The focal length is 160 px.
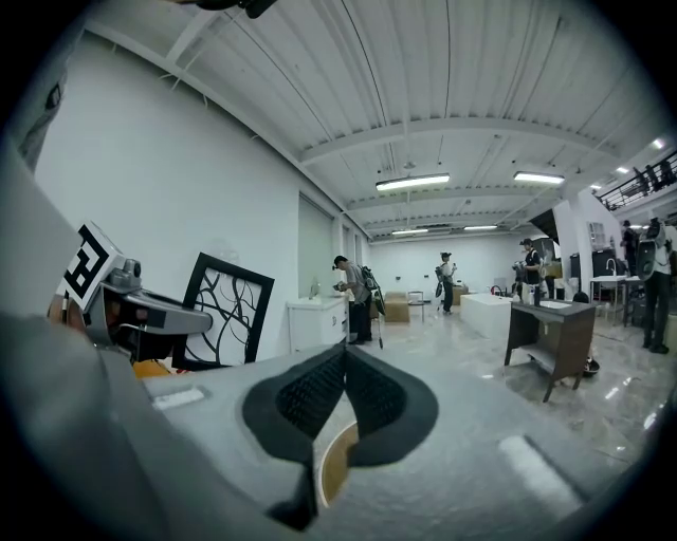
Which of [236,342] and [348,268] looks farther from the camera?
[348,268]

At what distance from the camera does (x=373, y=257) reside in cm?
542.0

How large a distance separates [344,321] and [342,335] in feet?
0.722

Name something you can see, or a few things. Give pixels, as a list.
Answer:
- orange seat [148, 369]

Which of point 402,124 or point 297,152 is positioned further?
point 297,152

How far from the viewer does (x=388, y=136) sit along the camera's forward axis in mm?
1559

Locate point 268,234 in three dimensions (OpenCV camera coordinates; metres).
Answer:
(-0.856, -0.372, 1.745)

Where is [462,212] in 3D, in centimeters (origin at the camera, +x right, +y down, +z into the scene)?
(368.7, -162.6, 409.8)

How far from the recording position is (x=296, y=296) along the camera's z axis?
217.2cm

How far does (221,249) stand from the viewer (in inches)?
47.79

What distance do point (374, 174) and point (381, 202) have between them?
0.899m

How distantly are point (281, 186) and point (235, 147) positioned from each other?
77.9cm

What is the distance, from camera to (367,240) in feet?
17.744

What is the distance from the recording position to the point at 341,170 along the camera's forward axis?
100.63 inches

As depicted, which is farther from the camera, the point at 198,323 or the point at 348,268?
the point at 348,268

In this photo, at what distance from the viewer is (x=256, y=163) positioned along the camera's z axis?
155.0 cm

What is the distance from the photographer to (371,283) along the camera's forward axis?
2501 millimetres

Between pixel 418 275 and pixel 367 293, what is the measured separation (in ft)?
10.377
